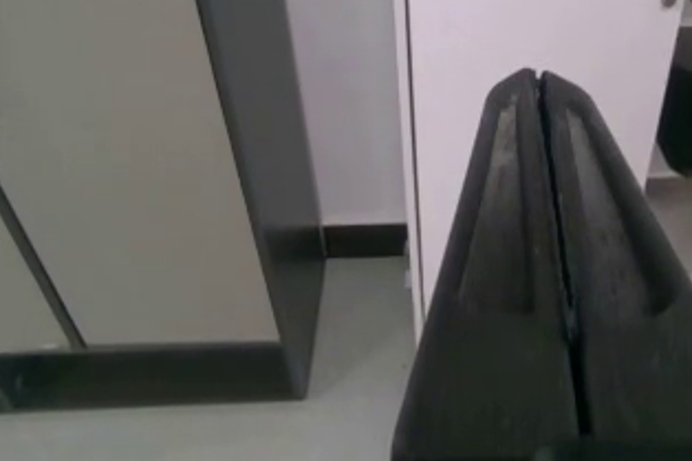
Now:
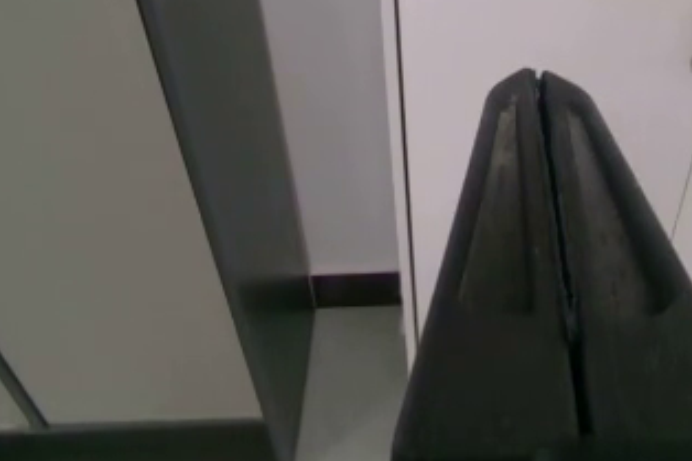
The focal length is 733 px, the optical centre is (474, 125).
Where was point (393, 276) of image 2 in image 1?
[401, 228]
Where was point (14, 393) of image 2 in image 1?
[58, 314]
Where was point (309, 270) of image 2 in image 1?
[321, 221]
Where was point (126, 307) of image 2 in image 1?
[161, 229]
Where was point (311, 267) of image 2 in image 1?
[323, 219]
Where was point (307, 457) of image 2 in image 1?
[319, 386]
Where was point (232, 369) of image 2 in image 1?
[253, 292]
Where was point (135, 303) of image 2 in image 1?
[169, 225]
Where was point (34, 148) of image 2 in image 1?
[87, 75]
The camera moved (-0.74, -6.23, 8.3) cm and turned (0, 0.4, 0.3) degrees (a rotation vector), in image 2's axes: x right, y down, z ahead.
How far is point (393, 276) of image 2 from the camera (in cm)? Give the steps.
Match in image 1: (401, 228)
Lens distortion: small
Without the rotation = (401, 228) rotated by (0, -0.4, -0.3) degrees = (396, 228)
Parallax in y = 228 - 276 = -48 px
Pixels from centre = 228 - 125 = 103 px
Depth = (focal length × move down - pixels from centre × move ahead) / parallax = (733 × (-6.23) - 103 × 8.3) / (-48) = (-4566.59 - 854.9) / (-48) = -5421.49 / (-48) = 112.9 cm
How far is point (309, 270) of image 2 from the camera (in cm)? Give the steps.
Match in image 1: (321, 221)
Lens distortion: small
Without the rotation = (321, 221) rotated by (0, -0.4, -0.3) degrees = (316, 222)
Parallax in y = 222 - 270 = -48 px
Pixels from centre = 222 - 125 = 97 px
Depth = (focal length × move down - pixels from centre × move ahead) / parallax = (733 × (-6.23) - 97 × 8.3) / (-48) = (-4566.59 - 805.1) / (-48) = -5371.69 / (-48) = 111.9 cm
